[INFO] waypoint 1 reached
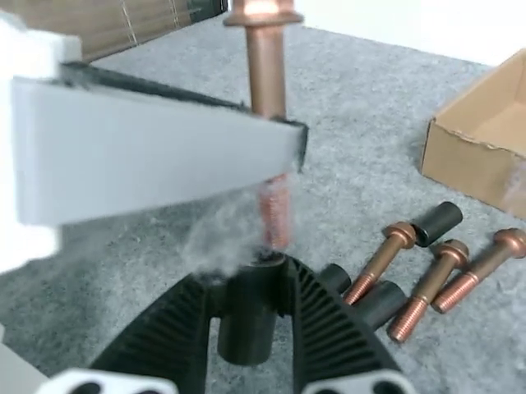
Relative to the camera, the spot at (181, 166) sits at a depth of 7 centimetres.
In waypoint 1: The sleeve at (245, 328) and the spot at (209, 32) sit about 60 centimetres from each other.
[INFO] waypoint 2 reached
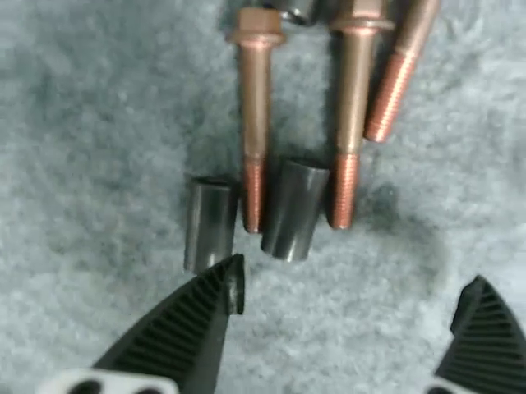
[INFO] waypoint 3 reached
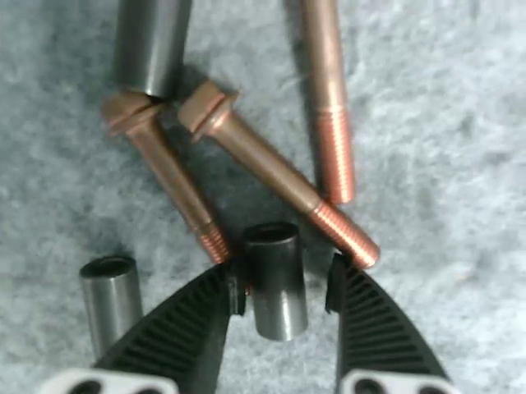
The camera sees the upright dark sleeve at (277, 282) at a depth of 11 centimetres.
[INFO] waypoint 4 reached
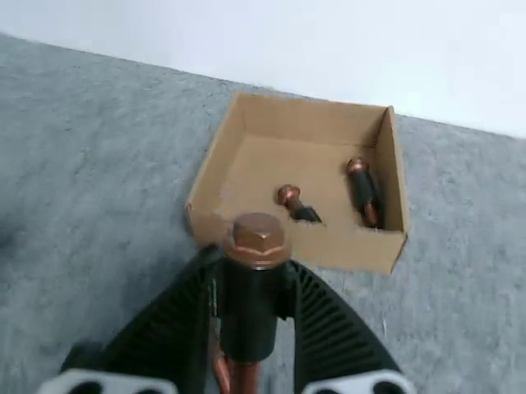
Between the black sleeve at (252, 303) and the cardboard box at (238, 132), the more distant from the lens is the cardboard box.
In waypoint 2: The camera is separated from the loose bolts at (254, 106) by 12 centimetres.
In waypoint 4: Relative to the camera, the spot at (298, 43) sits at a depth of 42 centimetres.
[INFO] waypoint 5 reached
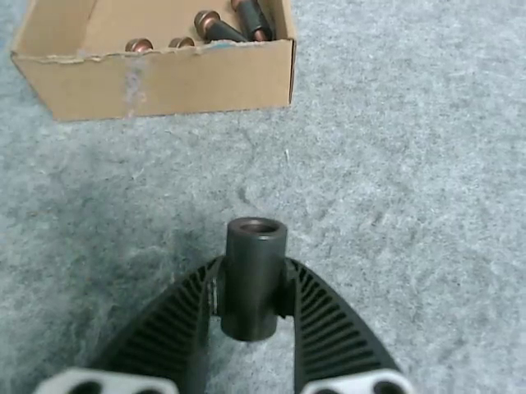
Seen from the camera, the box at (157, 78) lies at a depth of 21 centimetres.
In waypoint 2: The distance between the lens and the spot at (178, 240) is 15 centimetres.
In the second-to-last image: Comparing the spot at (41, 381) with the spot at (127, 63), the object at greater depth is the spot at (127, 63).
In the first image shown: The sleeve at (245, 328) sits 12 centimetres from the camera.
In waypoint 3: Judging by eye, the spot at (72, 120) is 12 centimetres from the camera.
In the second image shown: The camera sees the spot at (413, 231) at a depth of 13 centimetres.
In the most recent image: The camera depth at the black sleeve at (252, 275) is 11 centimetres.
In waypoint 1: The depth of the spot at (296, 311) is 10 centimetres.
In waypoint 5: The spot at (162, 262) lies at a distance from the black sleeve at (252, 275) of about 9 centimetres.
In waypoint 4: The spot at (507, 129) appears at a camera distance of 40 centimetres.
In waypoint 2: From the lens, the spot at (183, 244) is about 15 centimetres away.
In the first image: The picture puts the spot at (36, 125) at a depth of 5 centimetres.
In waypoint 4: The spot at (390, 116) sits 33 centimetres from the camera.
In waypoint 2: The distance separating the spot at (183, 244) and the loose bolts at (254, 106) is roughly 6 centimetres.
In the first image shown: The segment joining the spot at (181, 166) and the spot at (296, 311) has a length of 5 centimetres.
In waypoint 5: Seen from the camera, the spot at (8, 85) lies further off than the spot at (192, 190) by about 4 centimetres.
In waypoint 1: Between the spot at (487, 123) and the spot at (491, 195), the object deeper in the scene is the spot at (487, 123).
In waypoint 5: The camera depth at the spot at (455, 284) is 18 centimetres.
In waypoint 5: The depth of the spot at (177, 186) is 21 centimetres.
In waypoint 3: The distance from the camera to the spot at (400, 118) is 11 centimetres.
